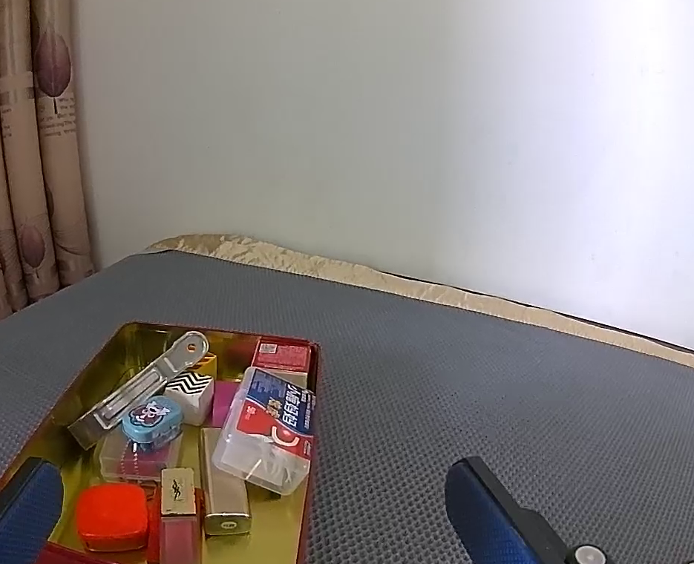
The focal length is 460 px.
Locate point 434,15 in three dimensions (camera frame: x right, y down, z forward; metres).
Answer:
(0.134, -0.360, 0.541)

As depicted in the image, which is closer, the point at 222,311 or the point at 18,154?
the point at 222,311

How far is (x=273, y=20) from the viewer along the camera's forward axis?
0.611 meters

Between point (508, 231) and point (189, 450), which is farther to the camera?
point (508, 231)

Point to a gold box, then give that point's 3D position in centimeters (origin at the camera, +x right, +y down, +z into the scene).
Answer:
(224,484), at (-7.5, 12.8, 26.3)

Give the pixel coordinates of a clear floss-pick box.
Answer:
[269,430]

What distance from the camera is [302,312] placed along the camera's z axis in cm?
54.0

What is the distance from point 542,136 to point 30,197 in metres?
0.883

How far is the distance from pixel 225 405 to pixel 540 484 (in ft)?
0.844

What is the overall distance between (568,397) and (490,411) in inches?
4.02

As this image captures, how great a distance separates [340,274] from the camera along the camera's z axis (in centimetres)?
65.8

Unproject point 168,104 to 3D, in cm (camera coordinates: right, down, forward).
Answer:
(-29.7, -31.9, 71.6)

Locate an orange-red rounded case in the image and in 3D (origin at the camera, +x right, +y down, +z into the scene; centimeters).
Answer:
(110,518), at (-13.7, 14.1, 22.0)

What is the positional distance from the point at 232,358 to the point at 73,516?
194 mm

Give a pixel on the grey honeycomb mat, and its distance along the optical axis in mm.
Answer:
[479, 418], 379 mm

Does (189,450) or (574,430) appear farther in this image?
(574,430)

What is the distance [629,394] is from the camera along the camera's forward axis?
0.431 m

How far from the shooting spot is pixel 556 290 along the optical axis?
61.7 cm

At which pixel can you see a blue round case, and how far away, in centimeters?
(150, 421), 27.0 centimeters

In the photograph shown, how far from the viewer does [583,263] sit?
59.1cm

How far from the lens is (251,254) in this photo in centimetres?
70.3

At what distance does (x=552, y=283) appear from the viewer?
2.022ft
